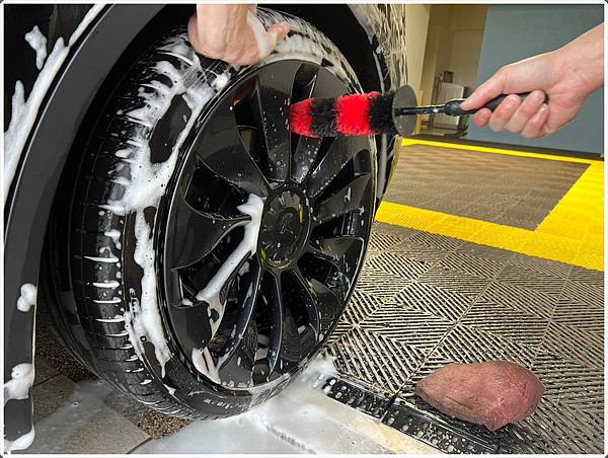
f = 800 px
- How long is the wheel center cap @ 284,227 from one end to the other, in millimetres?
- close to 145 mm
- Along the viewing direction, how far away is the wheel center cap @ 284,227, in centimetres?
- It's 144.4 cm away.
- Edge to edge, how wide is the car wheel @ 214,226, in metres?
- About 0.690 m across.
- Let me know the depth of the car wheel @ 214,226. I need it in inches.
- The camera is 51.6 in from the car wheel @ 214,226.
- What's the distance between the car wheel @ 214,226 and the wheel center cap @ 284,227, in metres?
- That's roughly 0.173 m.
